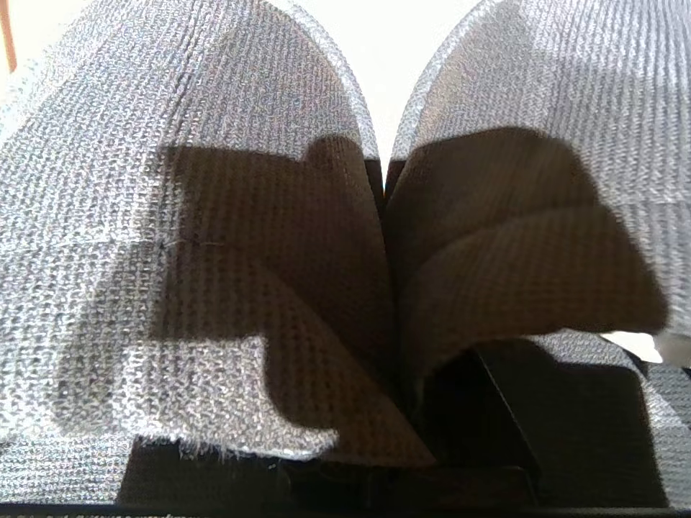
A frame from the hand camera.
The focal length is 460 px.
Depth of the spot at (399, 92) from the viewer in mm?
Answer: 407 millimetres from the camera.
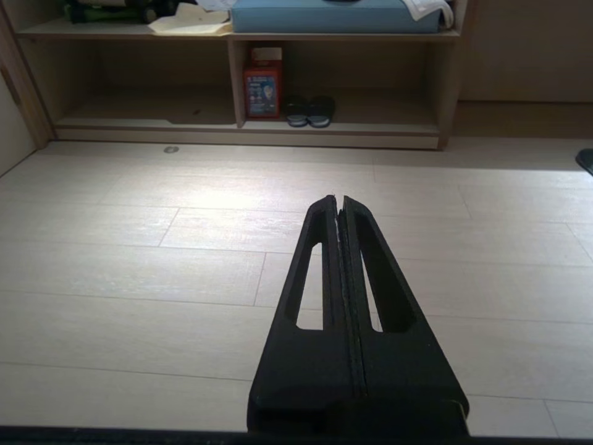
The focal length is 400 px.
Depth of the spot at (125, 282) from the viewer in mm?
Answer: 1070 millimetres from the camera.
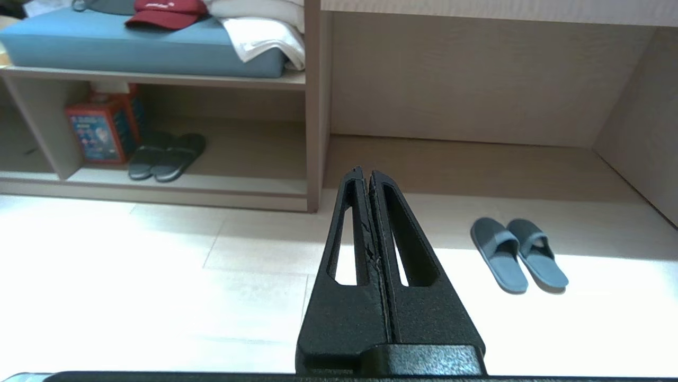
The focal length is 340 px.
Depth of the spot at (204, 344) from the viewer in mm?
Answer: 765 millimetres from the camera.
